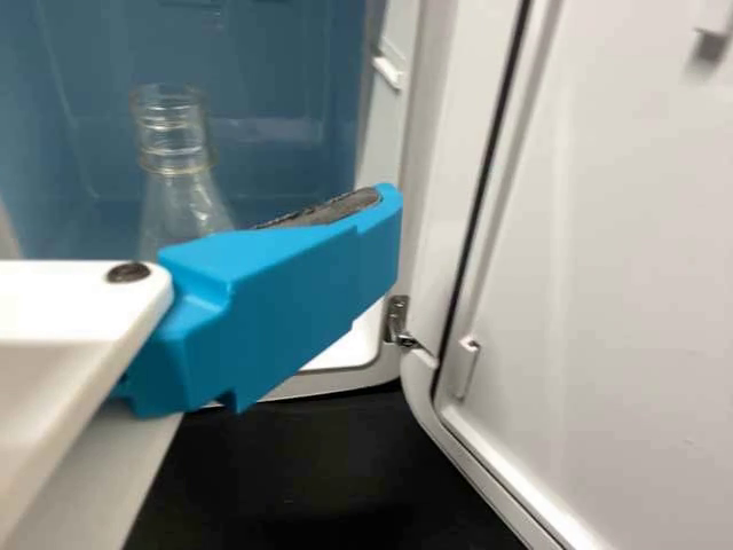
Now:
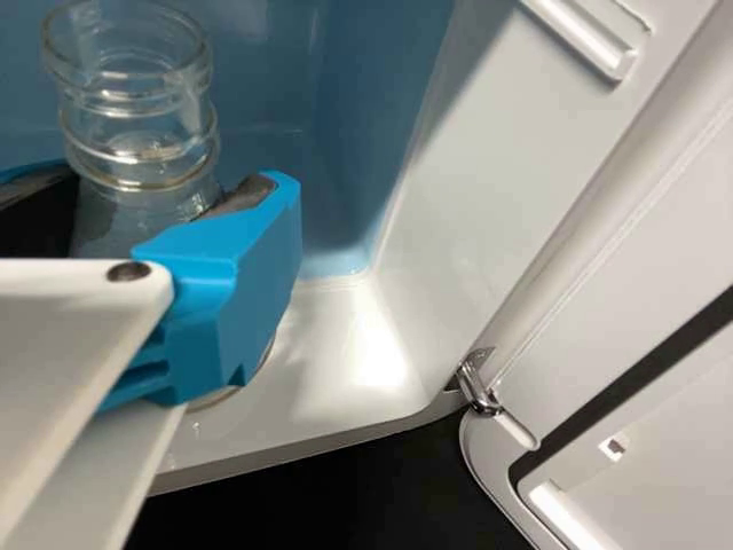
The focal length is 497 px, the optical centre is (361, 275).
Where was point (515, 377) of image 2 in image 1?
[416, 310]
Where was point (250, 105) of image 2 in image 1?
[281, 177]
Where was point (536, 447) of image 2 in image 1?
[437, 364]
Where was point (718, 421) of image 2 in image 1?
[505, 293]
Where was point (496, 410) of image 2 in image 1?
[411, 342]
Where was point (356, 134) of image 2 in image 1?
[339, 179]
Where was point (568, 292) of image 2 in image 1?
[423, 231]
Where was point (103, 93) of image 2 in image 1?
[146, 117]
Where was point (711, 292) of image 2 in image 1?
[471, 201]
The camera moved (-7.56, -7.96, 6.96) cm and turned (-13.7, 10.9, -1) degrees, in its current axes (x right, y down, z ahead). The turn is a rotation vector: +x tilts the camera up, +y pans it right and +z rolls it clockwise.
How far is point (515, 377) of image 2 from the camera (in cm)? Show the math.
Same point in image 1: (416, 310)
Lens distortion: small
Without the rotation = (416, 310) rotated by (13.7, -10.9, 1) degrees = (321, 190)
Disparity in x = 321 - 515 = -194 px
Pixels from centre = 321 - 361 = -40 px
Depth = (focal length * move right - pixels from centre * move ahead) / disparity = (497 * (-7.56) - (-40) * 6.96) / (-194) = (-3757.32 - (-278.4)) / (-194) = -3478.92 / (-194) = 17.9 cm
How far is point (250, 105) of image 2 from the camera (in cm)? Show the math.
Same point in image 1: (281, 177)
Lens distortion: small
Without the rotation = (281, 177) rotated by (13.7, -10.9, 1) degrees = (171, 33)
Disparity in x = 171 - 250 = -79 px
Pixels from centre = 171 - 361 = -190 px
Depth = (focal length * move right - pixels from centre * move ahead) / disparity = (497 * (-7.56) - (-190) * 6.96) / (-79) = (-3757.32 - (-1322.4)) / (-79) = -2434.92 / (-79) = 30.8 cm
